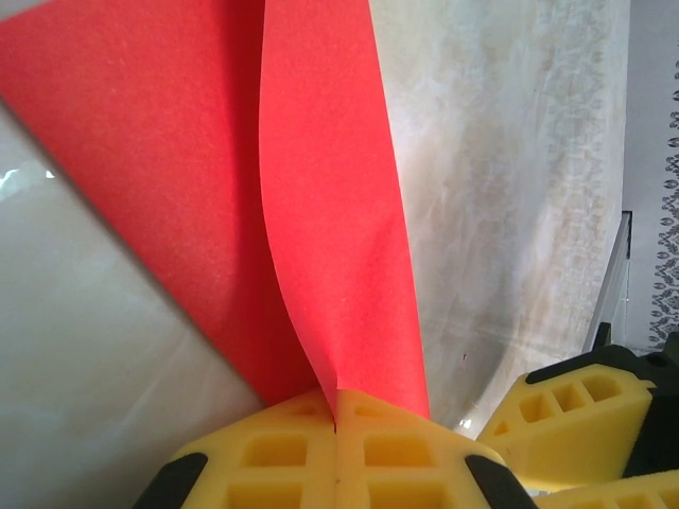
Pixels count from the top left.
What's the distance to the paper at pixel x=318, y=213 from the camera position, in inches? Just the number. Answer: 3.6
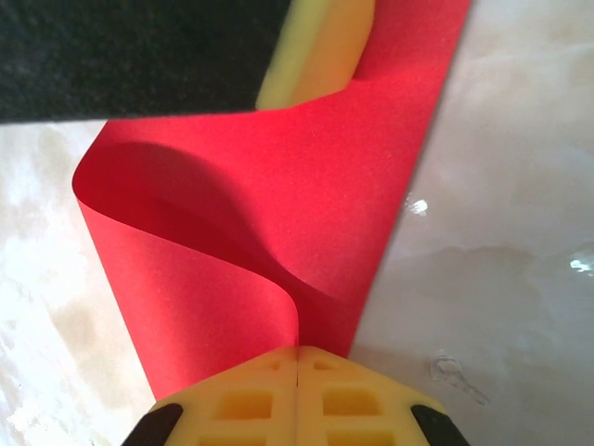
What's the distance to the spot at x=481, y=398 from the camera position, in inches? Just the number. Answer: 3.1
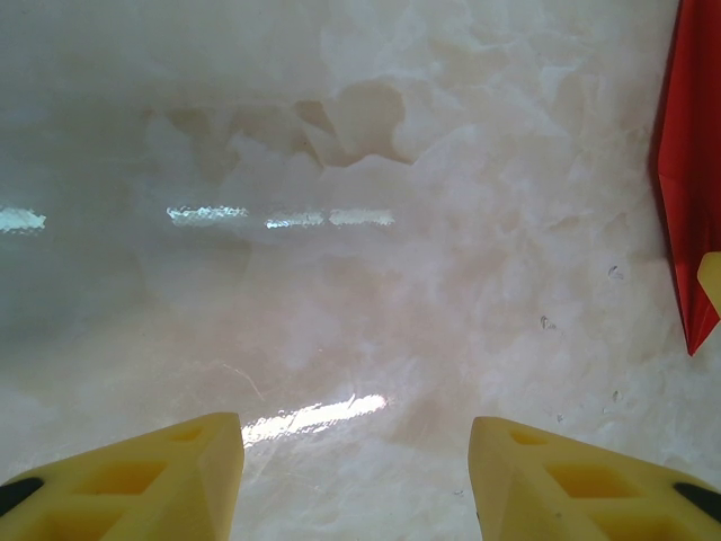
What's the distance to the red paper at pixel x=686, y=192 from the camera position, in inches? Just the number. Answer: 9.0
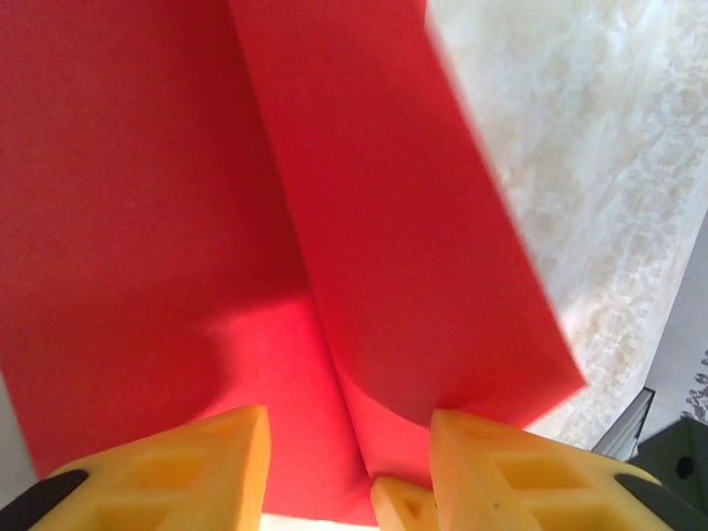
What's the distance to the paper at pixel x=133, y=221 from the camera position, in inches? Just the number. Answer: 3.0
